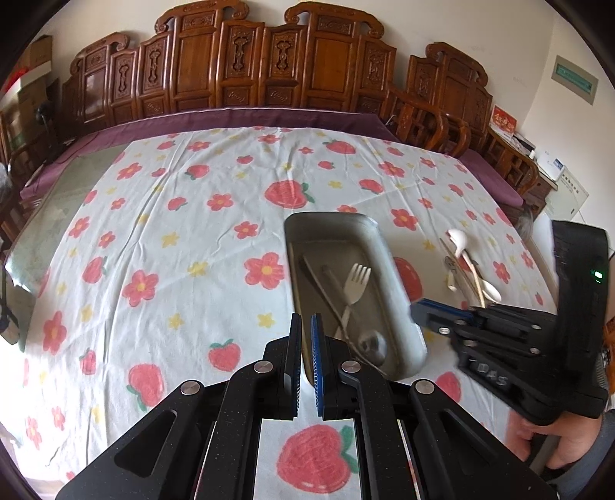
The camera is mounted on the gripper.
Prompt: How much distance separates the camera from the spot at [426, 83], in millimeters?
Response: 945mm

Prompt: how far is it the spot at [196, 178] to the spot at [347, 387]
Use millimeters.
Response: 438mm

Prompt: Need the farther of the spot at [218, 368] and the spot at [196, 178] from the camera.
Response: the spot at [196, 178]

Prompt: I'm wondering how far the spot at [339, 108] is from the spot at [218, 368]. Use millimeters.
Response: 1269mm

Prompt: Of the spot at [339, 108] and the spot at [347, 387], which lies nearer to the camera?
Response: the spot at [347, 387]

